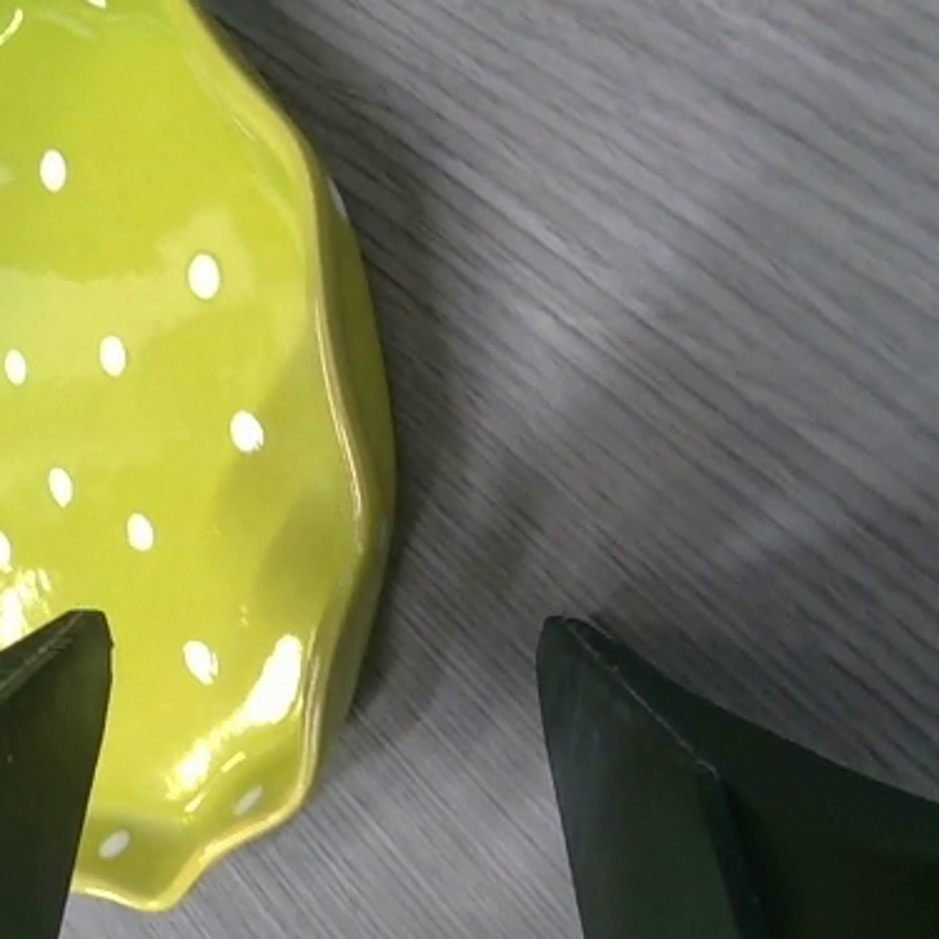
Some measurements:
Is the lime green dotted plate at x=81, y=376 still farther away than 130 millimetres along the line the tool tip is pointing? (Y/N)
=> N.
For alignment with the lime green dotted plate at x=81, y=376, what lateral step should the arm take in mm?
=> Just about 50 millimetres to the left.
